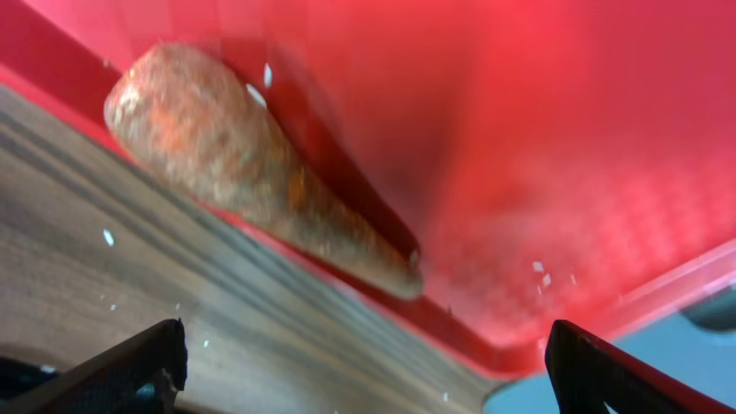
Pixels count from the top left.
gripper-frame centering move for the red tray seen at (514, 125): 2.3 inches to the right, then 1.5 inches up.
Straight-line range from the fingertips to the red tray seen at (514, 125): 4.0 inches.
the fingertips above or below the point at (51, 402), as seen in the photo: Above.
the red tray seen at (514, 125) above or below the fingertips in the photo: Above.
